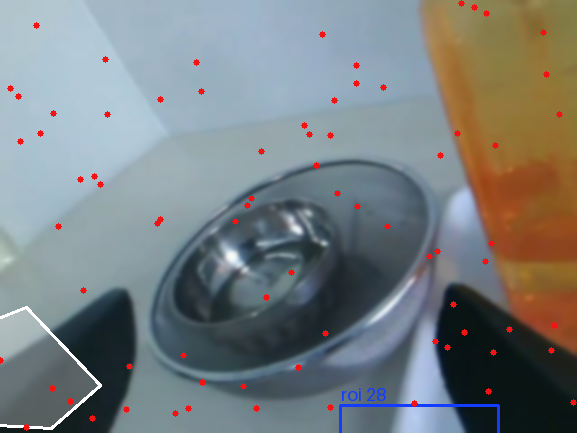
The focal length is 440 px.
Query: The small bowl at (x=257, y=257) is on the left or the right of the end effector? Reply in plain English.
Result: I'm going with left.
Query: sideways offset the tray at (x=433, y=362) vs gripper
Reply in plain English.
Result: My estimate is 3 cm to the right.
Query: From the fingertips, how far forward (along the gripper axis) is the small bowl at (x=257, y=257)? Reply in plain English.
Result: Around 23 cm forward.
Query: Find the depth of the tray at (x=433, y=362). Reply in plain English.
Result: 9 cm.
